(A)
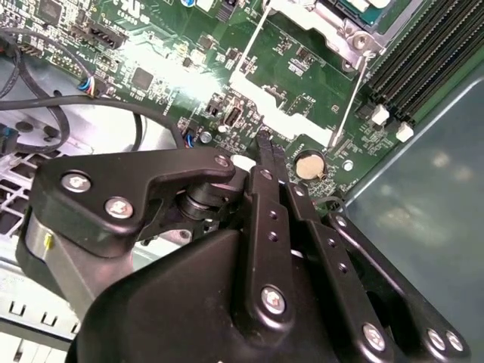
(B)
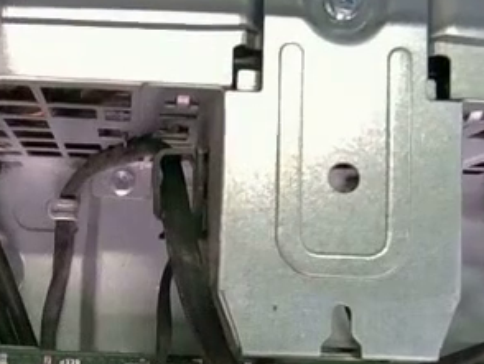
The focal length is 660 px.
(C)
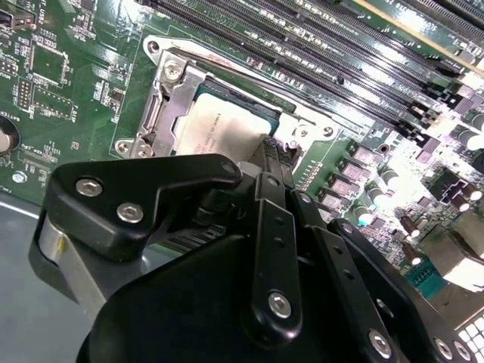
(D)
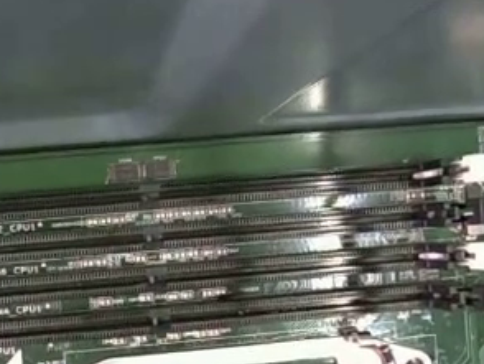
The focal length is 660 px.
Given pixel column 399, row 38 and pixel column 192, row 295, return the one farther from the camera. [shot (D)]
pixel column 192, row 295
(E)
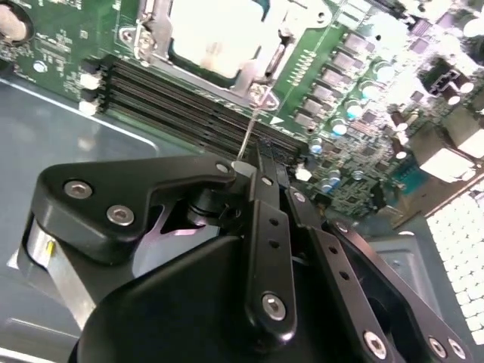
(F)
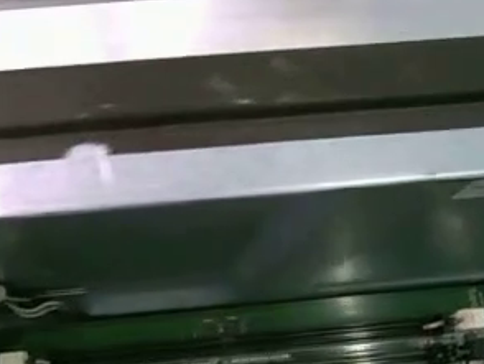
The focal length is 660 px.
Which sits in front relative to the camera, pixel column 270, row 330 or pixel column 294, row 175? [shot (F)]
pixel column 294, row 175
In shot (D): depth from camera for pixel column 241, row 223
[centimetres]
16.7 cm
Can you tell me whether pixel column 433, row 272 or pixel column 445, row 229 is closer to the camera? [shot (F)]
pixel column 445, row 229
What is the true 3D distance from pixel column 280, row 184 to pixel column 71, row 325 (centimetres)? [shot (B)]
11.3 cm
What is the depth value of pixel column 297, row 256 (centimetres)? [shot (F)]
17.4 cm
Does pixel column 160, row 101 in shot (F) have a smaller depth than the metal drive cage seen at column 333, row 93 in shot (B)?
yes
